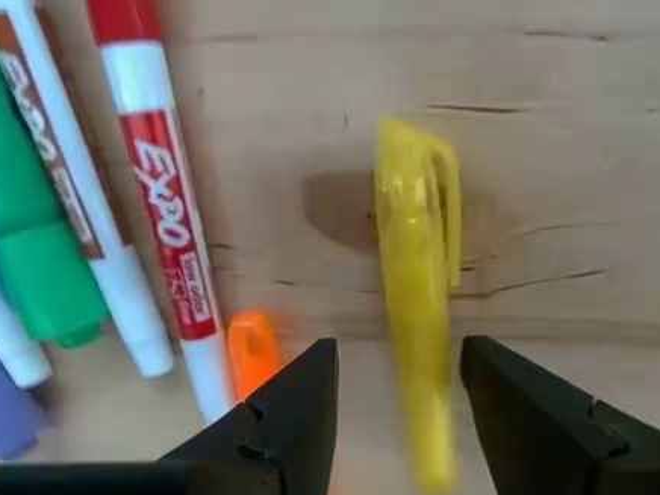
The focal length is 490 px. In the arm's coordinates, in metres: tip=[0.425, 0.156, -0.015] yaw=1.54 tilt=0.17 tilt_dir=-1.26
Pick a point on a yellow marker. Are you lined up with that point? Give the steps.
Yellow marker: at (418, 273)
Spot straight below the gripper: (410, 356)
Error right in the image ≈ 0.001 m
Error up in the image ≈ 0.026 m
Image right, in the arm's axes = (cos(yaw), sin(yaw)) = (cos(1.54), sin(1.54)) = (0.031, 1.000)
Image up, in the arm's axes = (-sin(yaw), cos(yaw)) = (-1.000, 0.031)
Move = error right * image right + error up * image up = 0.001 * (0.031, 1.000) + 0.026 * (-1.000, 0.031) = (-0.026, 0.002) m
Target = tip + move = (0.425, 0.156) + (-0.026, 0.002) = (0.399, 0.158) m
Distance to move = sqrt((-0.026)^2 + 0.002^2) = 0.026 m
Lined up (within 0.02 m)? 0.026 >= 0.02, so no
